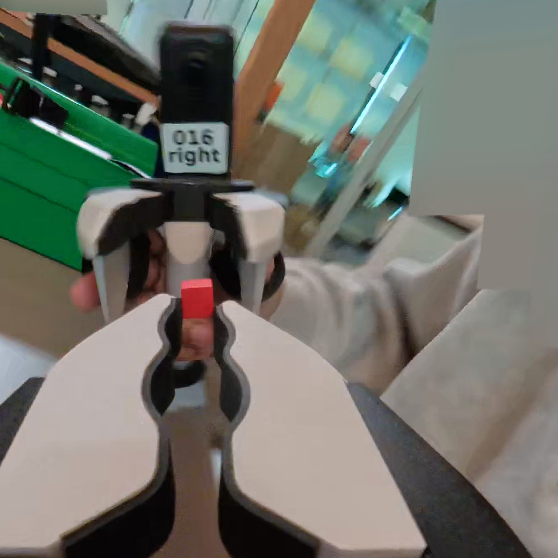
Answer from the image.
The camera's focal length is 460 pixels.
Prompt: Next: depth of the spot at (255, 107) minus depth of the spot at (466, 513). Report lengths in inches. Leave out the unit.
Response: 108.3

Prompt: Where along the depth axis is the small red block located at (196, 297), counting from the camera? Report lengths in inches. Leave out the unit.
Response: 5.3

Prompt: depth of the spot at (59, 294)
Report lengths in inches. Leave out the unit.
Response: 13.5

